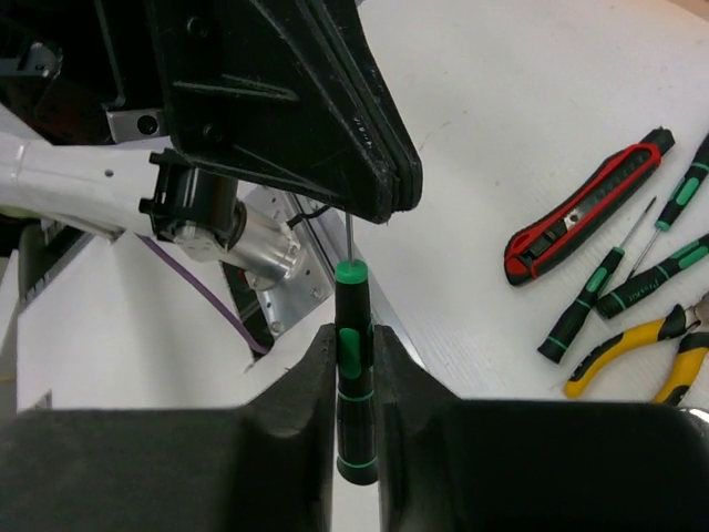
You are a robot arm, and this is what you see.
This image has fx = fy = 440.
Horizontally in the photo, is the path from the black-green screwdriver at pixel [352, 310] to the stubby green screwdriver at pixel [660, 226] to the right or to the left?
right
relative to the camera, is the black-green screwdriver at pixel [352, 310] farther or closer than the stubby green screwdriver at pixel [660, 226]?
closer
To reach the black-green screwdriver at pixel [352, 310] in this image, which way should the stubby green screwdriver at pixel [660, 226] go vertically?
down
